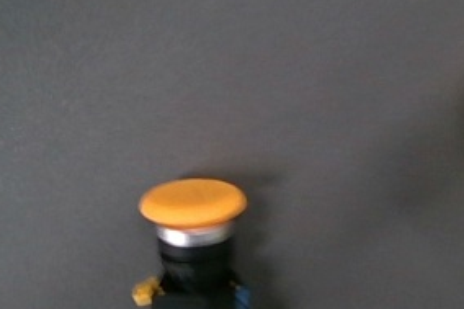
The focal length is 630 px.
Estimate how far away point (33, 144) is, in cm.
25.5
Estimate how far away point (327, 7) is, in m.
0.235
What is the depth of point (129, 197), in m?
0.259
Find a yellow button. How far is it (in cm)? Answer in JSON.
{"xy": [195, 203], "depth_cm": 22.4}
